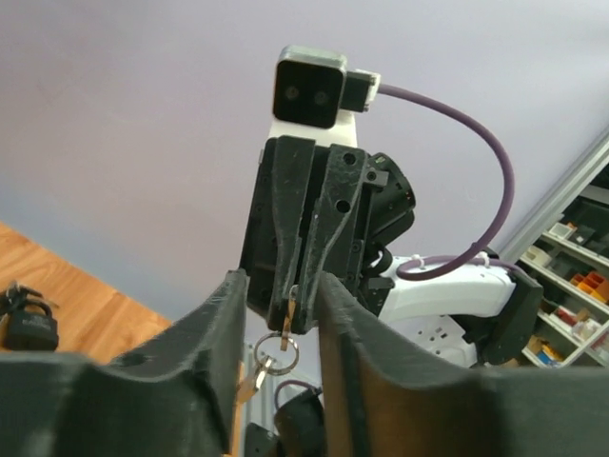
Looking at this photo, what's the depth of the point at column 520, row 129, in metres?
About 0.741 m.
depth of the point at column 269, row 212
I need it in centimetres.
About 23.8 cm.
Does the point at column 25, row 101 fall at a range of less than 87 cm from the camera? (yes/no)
Yes.
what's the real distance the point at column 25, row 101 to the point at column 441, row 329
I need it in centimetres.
About 71.1 cm.
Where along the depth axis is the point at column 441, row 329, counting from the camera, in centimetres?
About 49.6 cm.
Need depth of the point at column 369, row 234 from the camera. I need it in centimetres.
About 33.5 cm.
